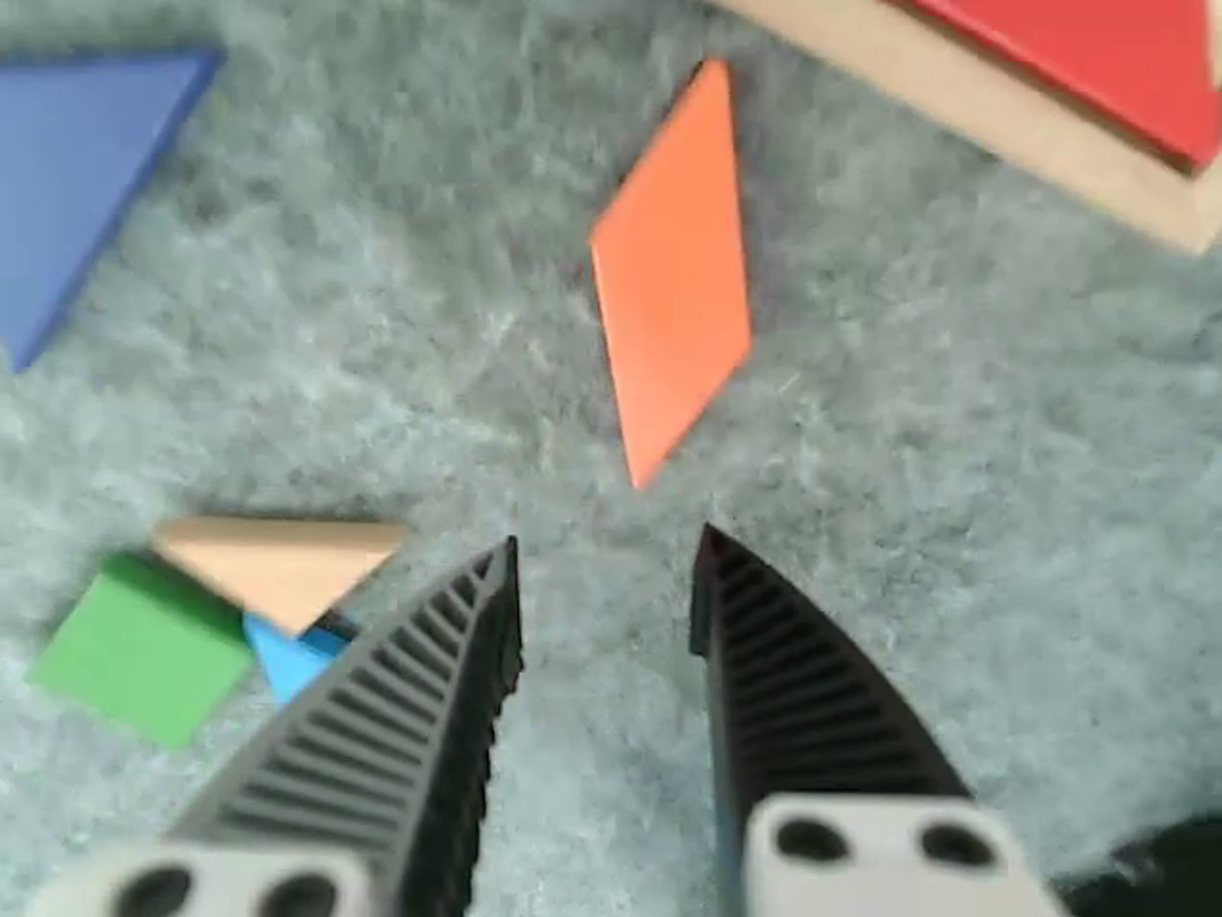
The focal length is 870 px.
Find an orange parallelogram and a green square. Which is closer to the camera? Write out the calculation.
Orange parallelogram: at (674, 287), depth ~ 15.4 cm
Green square: at (136, 646), depth ~ 18.8 cm
Depths: 15.4 < 18.8
Closer: orange parallelogram
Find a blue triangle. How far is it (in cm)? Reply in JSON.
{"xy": [77, 151], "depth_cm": 13.8}
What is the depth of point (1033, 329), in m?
0.164
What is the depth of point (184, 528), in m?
0.178
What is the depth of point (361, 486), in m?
0.176
